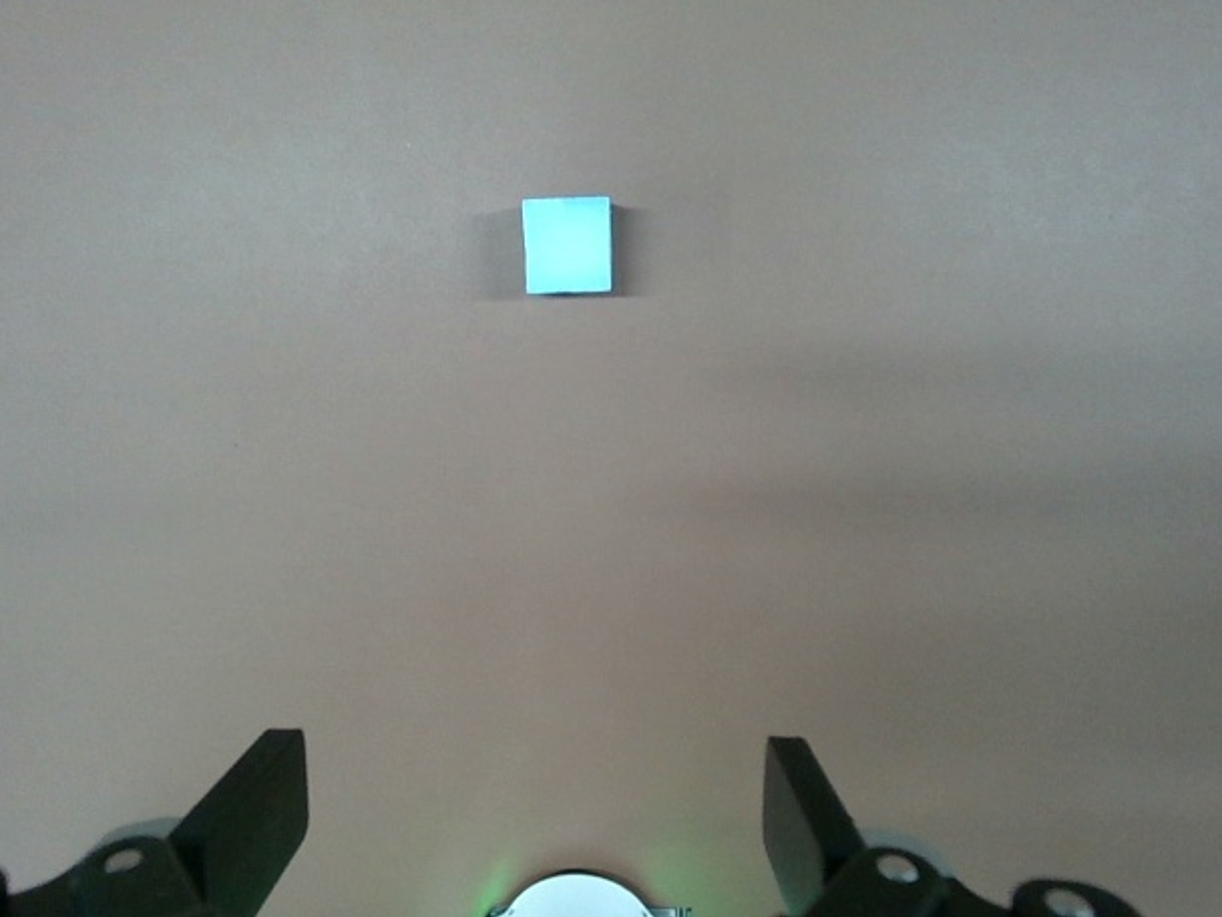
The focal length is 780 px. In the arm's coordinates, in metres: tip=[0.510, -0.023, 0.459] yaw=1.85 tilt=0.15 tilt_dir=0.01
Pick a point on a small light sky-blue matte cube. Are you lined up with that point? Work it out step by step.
Small light sky-blue matte cube: at (567, 228)
Spot straight below the gripper: (594, 431)
Offset right in the image ≈ -0.014 m
Offset up in the image ≈ 0.148 m
Image right, in the arm's axes = (cos(yaw), sin(yaw)) = (cos(1.85), sin(1.85)) = (-0.276, 0.961)
Image up, in the arm's axes = (-sin(yaw), cos(yaw)) = (-0.961, -0.276)
Move = offset right × image right + offset up × image up = -0.014 × (-0.276, 0.961) + 0.148 × (-0.961, -0.276) = (-0.138, -0.054) m
New position = tip + move = (0.510, -0.023) + (-0.138, -0.054) = (0.372, -0.077) m
Distance to move = √((-0.138)² + (-0.054)²) = 0.148 m
Lined up (within 0.02 m)? 0.148 ≥ 0.02, so no
